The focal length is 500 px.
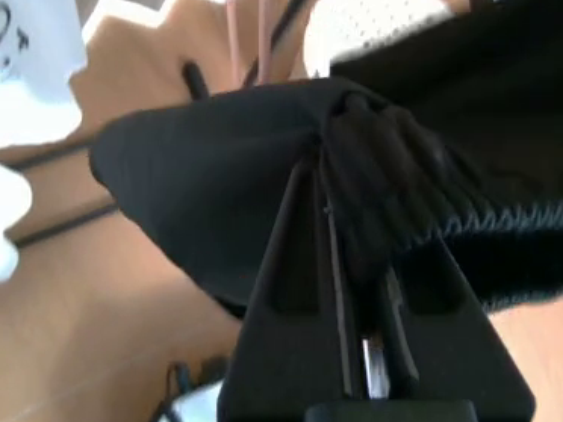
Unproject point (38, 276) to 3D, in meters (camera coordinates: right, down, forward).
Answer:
(-0.530, 0.141, 1.121)

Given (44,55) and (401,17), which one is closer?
(44,55)

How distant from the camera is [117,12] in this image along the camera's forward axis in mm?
1241

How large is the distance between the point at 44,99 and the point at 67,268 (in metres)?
0.570

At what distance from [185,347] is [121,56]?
0.721 m

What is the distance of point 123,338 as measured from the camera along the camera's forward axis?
1.147 m

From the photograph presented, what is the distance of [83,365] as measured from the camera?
43.98 inches

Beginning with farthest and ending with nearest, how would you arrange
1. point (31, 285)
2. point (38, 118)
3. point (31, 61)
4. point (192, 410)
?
point (31, 285) → point (192, 410) → point (38, 118) → point (31, 61)

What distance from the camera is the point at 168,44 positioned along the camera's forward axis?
1.267 metres

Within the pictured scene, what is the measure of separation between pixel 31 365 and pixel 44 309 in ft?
0.384

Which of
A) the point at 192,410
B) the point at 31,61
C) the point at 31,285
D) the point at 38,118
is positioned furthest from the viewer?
the point at 31,285

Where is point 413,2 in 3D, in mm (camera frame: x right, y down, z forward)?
(324, -511, 1163)

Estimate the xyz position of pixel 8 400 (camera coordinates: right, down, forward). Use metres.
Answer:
(-0.564, 0.391, 1.071)

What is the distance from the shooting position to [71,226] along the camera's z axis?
1.145 m

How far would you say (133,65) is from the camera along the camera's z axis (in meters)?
1.233

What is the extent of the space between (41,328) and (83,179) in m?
0.338

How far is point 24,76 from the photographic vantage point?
576 millimetres

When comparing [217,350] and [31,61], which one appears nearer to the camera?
[31,61]

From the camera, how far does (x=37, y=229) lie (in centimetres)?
111.3

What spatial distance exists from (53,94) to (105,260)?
1.836 ft

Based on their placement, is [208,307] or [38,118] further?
[208,307]

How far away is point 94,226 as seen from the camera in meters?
1.166

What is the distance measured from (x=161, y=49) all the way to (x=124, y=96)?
0.159 metres
